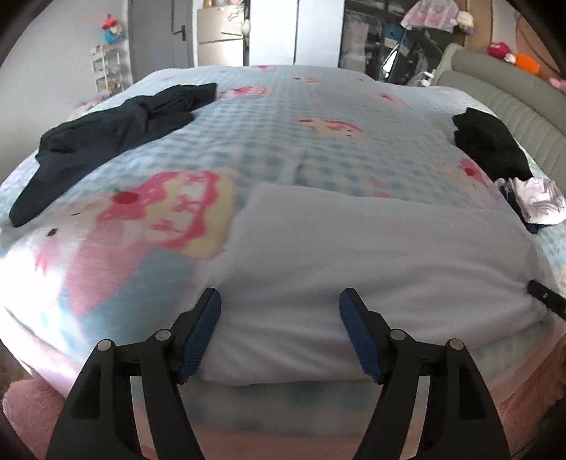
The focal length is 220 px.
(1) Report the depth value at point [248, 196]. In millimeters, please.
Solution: About 187 mm
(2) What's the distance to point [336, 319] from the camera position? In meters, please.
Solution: About 0.108 m
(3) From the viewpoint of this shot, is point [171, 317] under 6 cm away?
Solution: No
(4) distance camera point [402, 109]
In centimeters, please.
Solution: About 57.7 cm
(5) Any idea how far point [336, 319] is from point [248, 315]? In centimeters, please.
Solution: About 4.8 cm
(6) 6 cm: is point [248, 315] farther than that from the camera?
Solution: Yes
